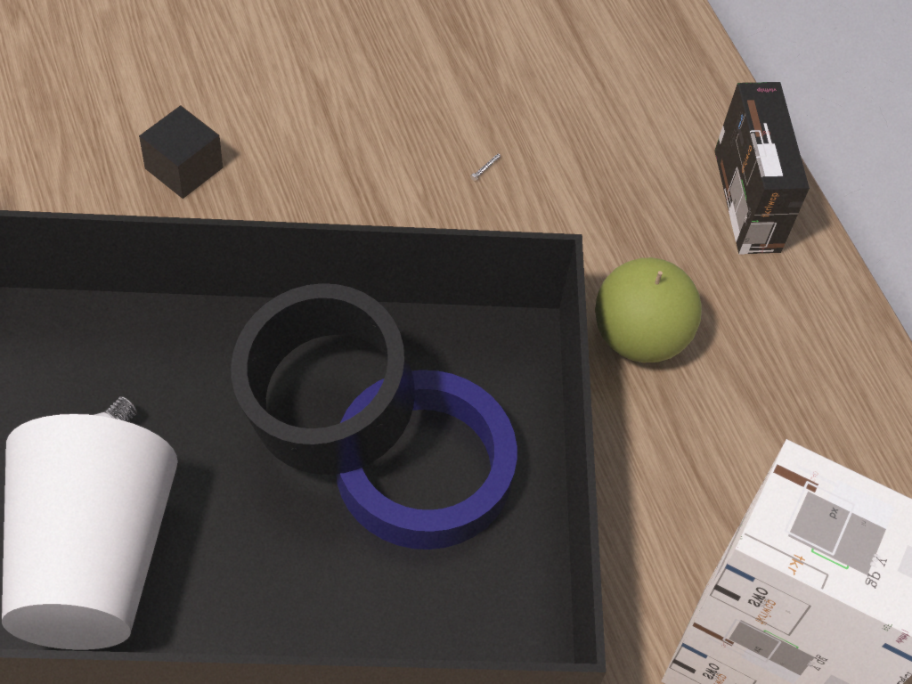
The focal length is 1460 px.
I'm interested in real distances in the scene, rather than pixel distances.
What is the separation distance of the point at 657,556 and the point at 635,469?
54 mm

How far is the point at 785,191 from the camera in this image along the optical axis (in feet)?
2.88

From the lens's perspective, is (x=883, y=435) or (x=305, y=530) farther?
(x=883, y=435)

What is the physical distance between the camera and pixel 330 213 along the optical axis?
0.93 m

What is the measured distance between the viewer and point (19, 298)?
87.4cm

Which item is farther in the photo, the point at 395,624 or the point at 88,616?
the point at 395,624

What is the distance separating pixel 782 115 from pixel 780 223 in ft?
0.22

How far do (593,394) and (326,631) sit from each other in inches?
8.47

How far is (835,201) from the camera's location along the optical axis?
183.7cm

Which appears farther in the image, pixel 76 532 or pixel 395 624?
pixel 395 624

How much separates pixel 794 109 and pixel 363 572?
51.06 inches

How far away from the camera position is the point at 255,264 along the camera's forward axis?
858 millimetres

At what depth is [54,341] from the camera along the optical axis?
860 mm

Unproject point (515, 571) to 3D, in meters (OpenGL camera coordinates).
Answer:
(0.033, -0.126, -0.803)

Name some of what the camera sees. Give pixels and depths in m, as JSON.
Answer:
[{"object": "cup", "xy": [80, 527], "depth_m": 0.713}]

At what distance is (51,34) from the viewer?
3.252 ft

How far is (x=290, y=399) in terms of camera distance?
0.85 metres

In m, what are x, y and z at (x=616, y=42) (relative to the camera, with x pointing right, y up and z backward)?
(0.113, 0.210, -1.023)
